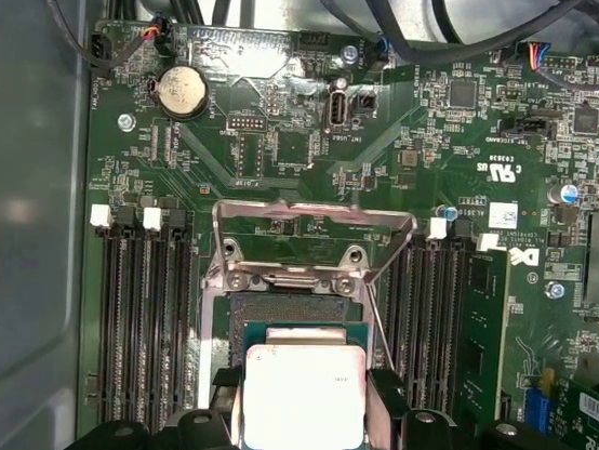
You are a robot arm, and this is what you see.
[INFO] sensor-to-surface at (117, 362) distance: 7.2 in.
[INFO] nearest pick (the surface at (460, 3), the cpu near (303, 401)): The cpu near (303, 401).
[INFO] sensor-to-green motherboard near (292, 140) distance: 7.4 in.
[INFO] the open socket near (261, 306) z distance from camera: 7.2 in.
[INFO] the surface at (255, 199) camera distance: 7.4 in.
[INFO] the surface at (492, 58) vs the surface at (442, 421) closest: The surface at (442, 421).
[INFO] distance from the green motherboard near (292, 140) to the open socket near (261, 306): 2.9 in.
